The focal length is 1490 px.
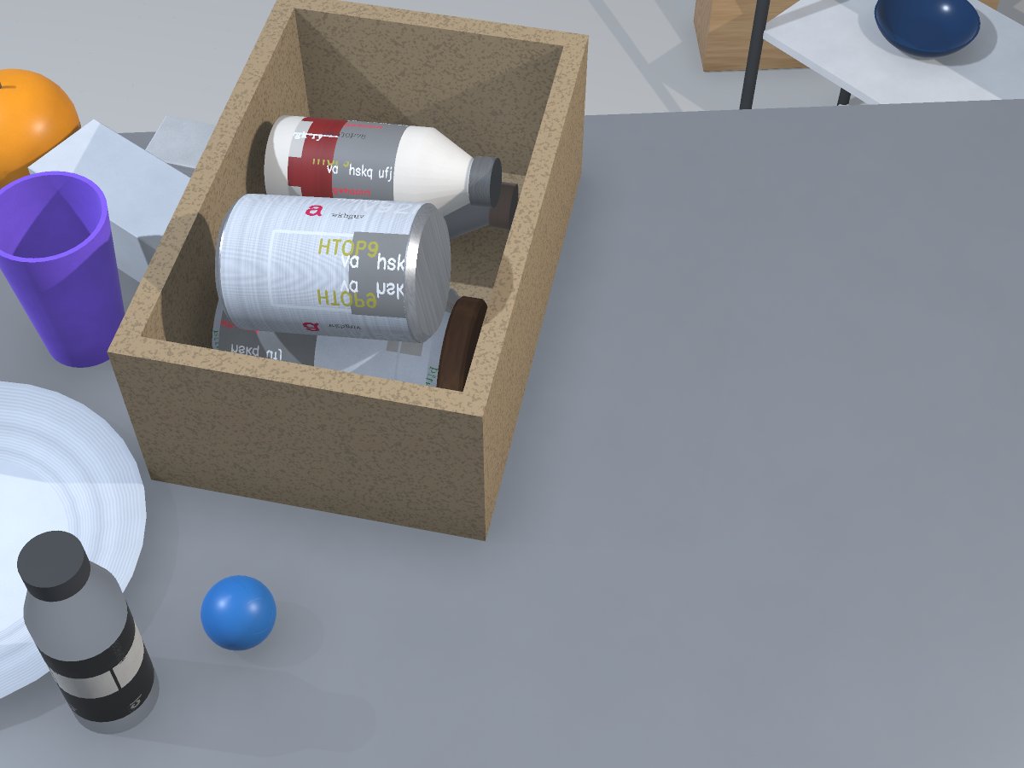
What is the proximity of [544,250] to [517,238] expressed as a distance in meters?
0.065

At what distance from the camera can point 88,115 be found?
238.4cm

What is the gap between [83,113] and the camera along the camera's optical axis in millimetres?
2388

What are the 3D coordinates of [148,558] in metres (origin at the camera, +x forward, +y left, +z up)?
(0.836, 0.204, -0.098)

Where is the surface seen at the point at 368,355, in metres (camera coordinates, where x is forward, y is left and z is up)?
(0.833, 0.080, 0.016)

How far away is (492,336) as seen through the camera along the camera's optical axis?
77.9 centimetres

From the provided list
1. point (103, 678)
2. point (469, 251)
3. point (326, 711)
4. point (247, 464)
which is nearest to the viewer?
point (103, 678)

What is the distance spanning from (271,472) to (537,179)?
0.734 feet

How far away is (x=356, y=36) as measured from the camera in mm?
949

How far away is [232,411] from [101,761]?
0.192m

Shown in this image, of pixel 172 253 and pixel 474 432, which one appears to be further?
pixel 172 253

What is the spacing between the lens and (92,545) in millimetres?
830

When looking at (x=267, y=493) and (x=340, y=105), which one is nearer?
(x=267, y=493)

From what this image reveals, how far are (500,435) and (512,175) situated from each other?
0.253 metres

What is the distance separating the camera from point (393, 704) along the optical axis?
2.568 feet

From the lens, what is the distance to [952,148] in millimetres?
1036

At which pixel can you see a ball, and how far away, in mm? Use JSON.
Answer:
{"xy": [238, 613], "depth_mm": 774}

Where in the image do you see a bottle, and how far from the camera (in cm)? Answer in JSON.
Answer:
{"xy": [376, 164], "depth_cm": 87.9}

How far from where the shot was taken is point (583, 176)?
1.019m
